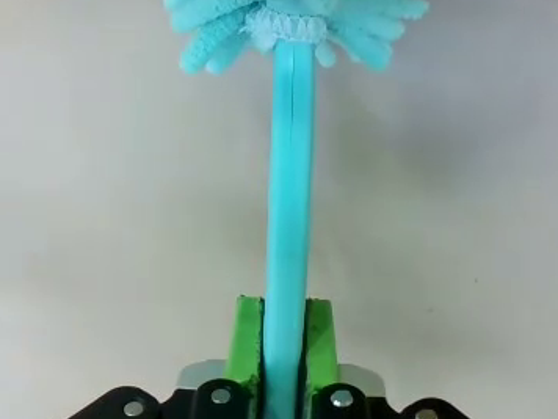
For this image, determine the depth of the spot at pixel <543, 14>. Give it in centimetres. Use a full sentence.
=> The spot at pixel <543, 14> is at a depth of 20.7 cm.
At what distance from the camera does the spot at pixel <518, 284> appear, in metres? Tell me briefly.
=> The depth of the spot at pixel <518, 284> is 0.242 m.
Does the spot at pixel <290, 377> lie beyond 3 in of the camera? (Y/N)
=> Y
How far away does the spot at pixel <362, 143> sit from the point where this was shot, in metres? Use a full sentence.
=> The z-distance from the camera to the spot at pixel <362, 143> is 0.242 m.
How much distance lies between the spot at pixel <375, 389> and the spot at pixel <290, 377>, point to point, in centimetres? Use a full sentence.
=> The spot at pixel <290, 377> lies at a distance from the spot at pixel <375, 389> of about 2.0 cm.
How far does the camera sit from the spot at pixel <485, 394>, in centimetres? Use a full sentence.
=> From where the picture was taken, the spot at pixel <485, 394> is about 26.1 cm away.
